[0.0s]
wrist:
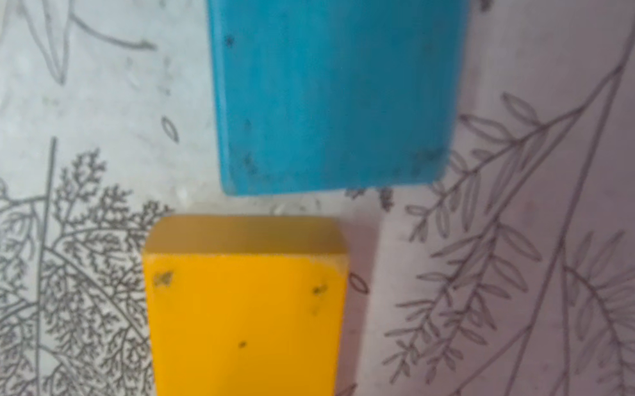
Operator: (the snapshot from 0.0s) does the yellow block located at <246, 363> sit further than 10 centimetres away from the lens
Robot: no
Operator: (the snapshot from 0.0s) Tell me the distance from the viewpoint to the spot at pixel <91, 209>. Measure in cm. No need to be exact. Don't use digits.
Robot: seven centimetres
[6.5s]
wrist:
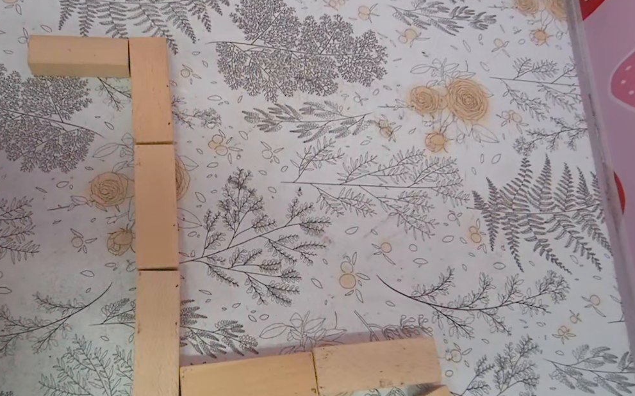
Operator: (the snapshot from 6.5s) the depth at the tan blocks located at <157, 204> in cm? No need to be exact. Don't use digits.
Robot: thirty centimetres
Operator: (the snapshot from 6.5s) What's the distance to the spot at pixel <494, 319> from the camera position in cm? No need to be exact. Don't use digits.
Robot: thirty-six centimetres
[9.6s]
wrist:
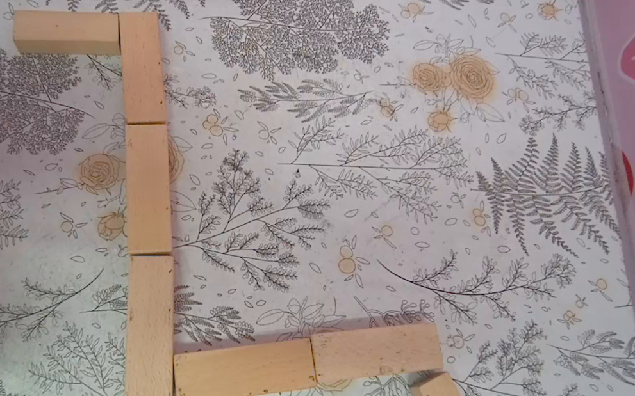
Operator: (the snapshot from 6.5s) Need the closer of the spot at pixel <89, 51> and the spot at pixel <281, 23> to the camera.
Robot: the spot at pixel <89, 51>
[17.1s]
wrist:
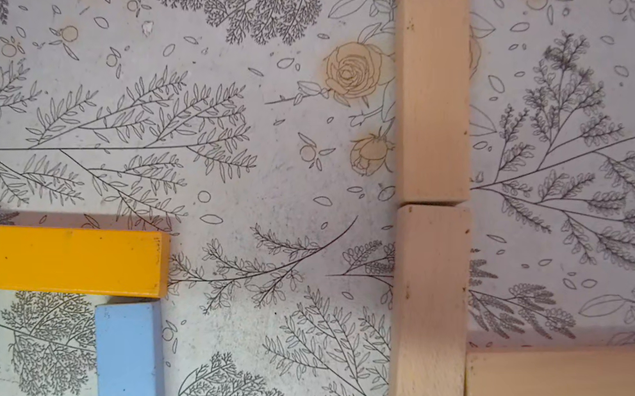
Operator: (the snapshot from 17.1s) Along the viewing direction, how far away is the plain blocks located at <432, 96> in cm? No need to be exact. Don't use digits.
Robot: twenty-two centimetres
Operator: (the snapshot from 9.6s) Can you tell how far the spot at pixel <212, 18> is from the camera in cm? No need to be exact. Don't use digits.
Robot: thirty-seven centimetres
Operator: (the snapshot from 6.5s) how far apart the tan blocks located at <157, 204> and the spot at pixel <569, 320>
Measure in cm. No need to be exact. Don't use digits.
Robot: thirty-four centimetres
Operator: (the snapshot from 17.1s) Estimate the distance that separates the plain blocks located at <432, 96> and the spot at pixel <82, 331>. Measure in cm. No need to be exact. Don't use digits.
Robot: twenty centimetres
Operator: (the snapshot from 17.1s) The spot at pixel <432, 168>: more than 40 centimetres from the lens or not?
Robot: no
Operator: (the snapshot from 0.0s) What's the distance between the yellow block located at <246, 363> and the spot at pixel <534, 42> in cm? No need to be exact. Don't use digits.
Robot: six centimetres
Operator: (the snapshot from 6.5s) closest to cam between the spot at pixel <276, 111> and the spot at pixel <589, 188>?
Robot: the spot at pixel <276, 111>
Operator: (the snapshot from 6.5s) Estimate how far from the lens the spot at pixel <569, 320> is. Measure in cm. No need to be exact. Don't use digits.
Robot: thirty-eight centimetres
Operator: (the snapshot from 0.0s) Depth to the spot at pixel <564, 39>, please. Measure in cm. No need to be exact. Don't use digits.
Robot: seven centimetres
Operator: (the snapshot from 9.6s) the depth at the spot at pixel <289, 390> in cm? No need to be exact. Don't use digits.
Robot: twenty-six centimetres
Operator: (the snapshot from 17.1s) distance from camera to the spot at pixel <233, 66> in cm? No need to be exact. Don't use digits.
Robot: twenty-three centimetres
